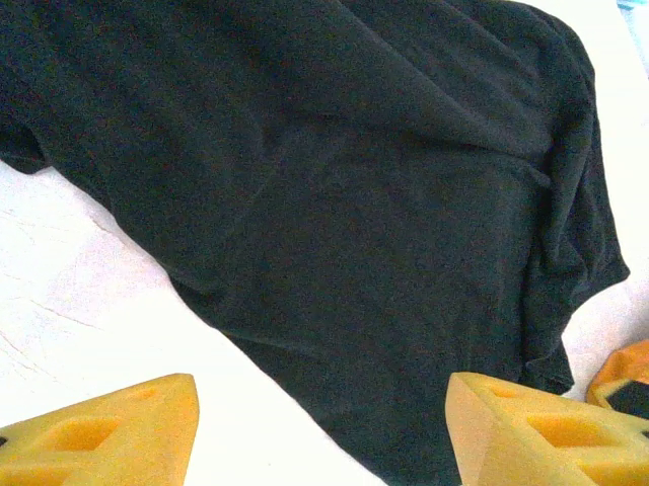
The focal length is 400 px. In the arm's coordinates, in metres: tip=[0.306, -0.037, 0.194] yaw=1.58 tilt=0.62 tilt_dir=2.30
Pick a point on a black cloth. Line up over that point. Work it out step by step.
Black cloth: pixel (361, 181)
Spot straight below the gripper: (189, 287)
Error right in the image ≈ 0.122 m
Error up in the image ≈ 0.069 m
Image right, in the arm's axes = (cos(yaw), sin(yaw)) = (cos(1.58), sin(1.58)) = (-0.009, 1.000)
Image up, in the arm's axes = (-sin(yaw), cos(yaw)) = (-1.000, -0.009)
Move = error right × image right + error up × image up = 0.122 × (-0.009, 1.000) + 0.069 × (-1.000, -0.009) = (-0.070, 0.121) m
Goal = tip + move = (0.306, -0.037) + (-0.070, 0.121) = (0.236, 0.084) m
Length of the move = √((-0.070)² + 0.121²) = 0.140 m
Lined up to begin with (within 0.02 m)? 0.140 ≥ 0.02, so no
